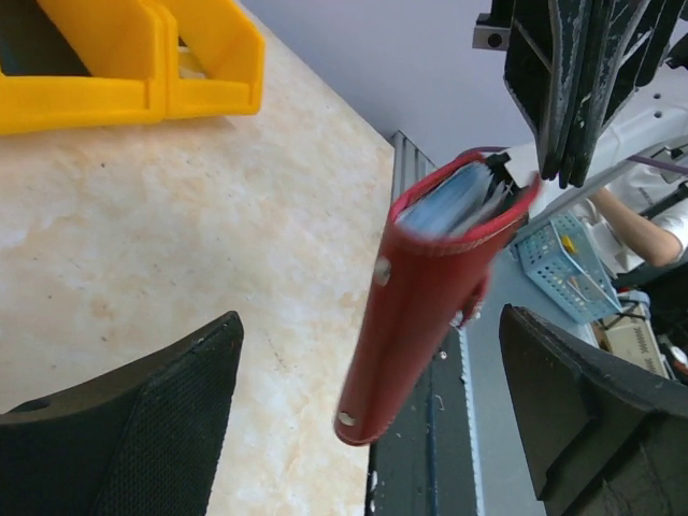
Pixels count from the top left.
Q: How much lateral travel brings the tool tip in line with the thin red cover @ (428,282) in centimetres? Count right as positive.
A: +1.3
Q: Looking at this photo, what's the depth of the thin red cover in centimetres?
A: 12.1
